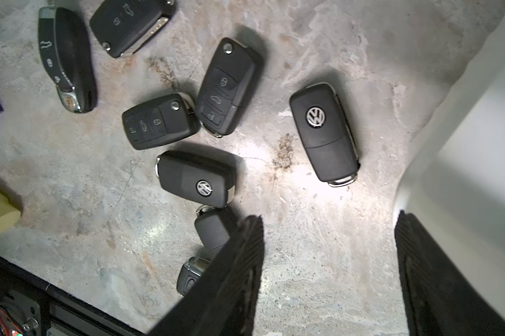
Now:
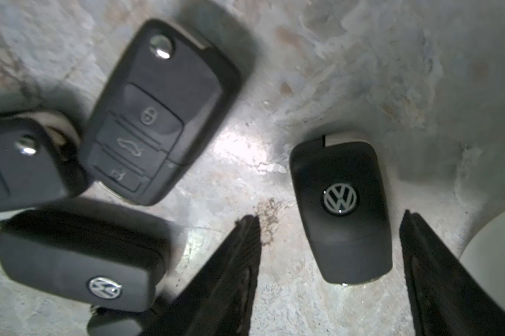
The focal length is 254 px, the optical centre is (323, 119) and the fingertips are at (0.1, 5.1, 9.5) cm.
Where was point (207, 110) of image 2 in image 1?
[248, 76]
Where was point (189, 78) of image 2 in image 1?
[239, 60]
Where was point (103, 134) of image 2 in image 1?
[205, 95]
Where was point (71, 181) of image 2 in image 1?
[191, 125]
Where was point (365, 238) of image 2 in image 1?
[333, 143]
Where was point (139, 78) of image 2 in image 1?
[219, 64]
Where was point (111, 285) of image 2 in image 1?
[207, 186]
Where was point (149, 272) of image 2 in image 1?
[225, 179]
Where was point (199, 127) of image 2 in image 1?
[245, 86]
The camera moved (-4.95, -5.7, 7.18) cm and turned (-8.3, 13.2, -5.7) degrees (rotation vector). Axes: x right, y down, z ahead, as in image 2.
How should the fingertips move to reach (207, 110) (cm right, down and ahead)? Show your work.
In image 1: (248, 76)
Lens distortion: small
With the camera's turn undone = (248, 76) rotated by (8.3, -13.2, 5.7) degrees = (181, 18)
Shift in y = 18 - 110 = -92 px
Pixels from centre = 18 - 119 = -101 px
Depth = (focal length * move down - pixels from centre * move ahead) / shift = (254 * (-5.7) - (-101) * 7.18) / (-92) = (-1447.8 - (-725.18)) / (-92) = -722.62 / (-92) = 7.9 cm
Right of the camera = (x - centre x) * depth / focal length = (207 - 323) * 7.9 / 254 = -3.6 cm
Down from the camera = (y - centre y) * depth / focal length = (110 - 119) * 7.9 / 254 = -0.3 cm
From the fingertips = (right, down, depth) - fingertips = (-3.6, -0.3, 7.9) - (0.1, 5.1, 9.5) = (-3.7, -5.4, -1.6) cm
Between the fingers? no
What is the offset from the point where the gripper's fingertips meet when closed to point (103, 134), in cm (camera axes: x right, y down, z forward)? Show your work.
In image 1: (205, 95)
Lens distortion: small
With the camera's turn undone = (205, 95) rotated by (8.3, -13.2, 5.7) degrees = (124, 33)
Shift in y = 33 - 134 = -101 px
Pixels from centre = 33 - 119 = -86 px
Depth = (focal length * move down - pixels from centre * move ahead) / shift = (254 * (-5.7) - (-86) * 7.18) / (-101) = (-1447.8 - (-617.48)) / (-101) = -830.32 / (-101) = 8.2 cm
Right of the camera = (x - centre x) * depth / focal length = (103 - 323) * 8.2 / 254 = -7.1 cm
Down from the camera = (y - centre y) * depth / focal length = (134 - 119) * 8.2 / 254 = 0.5 cm
From the fingertips = (right, down, depth) - fingertips = (-7.1, 0.5, 8.2) - (0.1, 5.1, 9.5) = (-7.2, -4.6, -1.3) cm
Between the fingers? no
